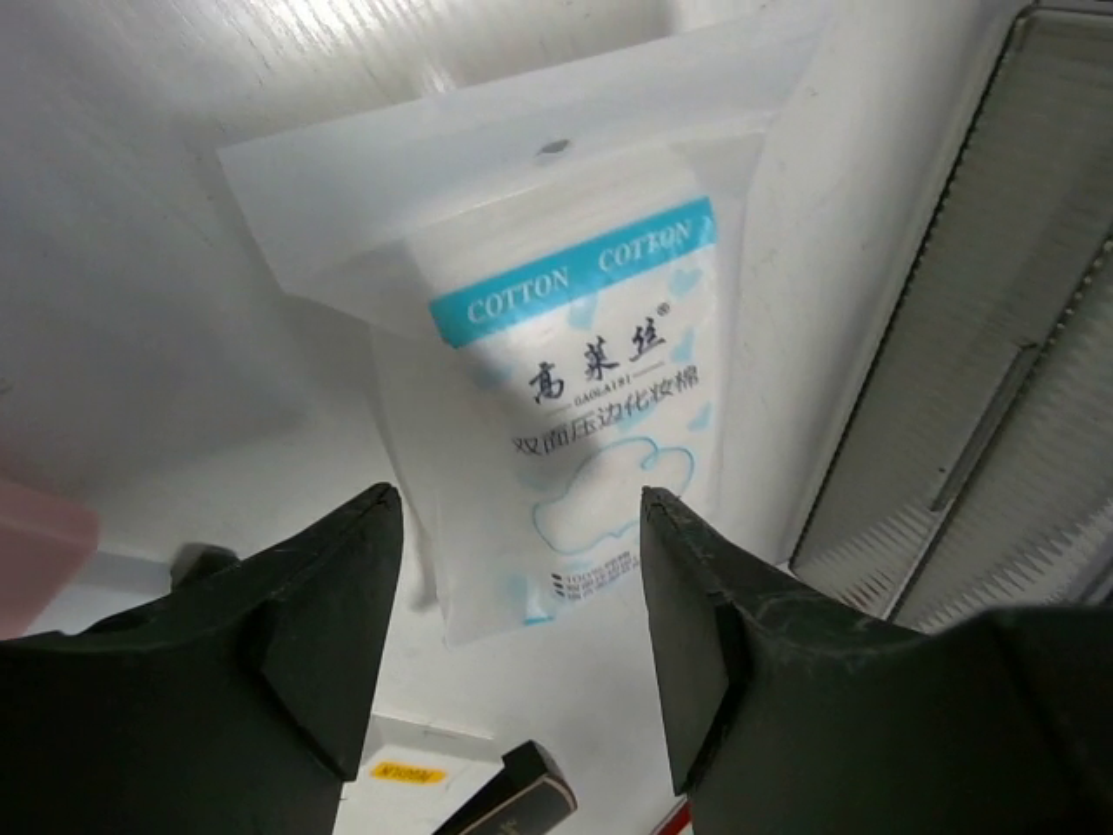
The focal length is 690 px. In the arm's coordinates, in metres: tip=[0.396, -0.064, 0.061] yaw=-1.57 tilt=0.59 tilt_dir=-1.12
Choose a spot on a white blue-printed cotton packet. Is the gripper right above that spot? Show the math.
White blue-printed cotton packet: at (574, 390)
Spot straight below the gripper: (493, 469)
Error right in the picture ≈ 0.017 m
Error up in the picture ≈ 0.021 m
Picture right, in the arm's axes = (cos(yaw), sin(yaw)) = (cos(-1.57), sin(-1.57)) = (0.001, -1.000)
Picture up, in the arm's axes = (-sin(yaw), cos(yaw)) = (1.000, 0.001)
Move = error right × picture right + error up × picture up = 0.017 × (0.001, -1.000) + 0.021 × (1.000, 0.001) = (0.021, -0.017) m
Goal = tip + move = (0.396, -0.064) + (0.021, -0.017) = (0.417, -0.081) m
Length of the move = √(0.021² + (-0.017)²) = 0.027 m
Lined up (within 0.02 m)? 0.027 ≥ 0.02, so no
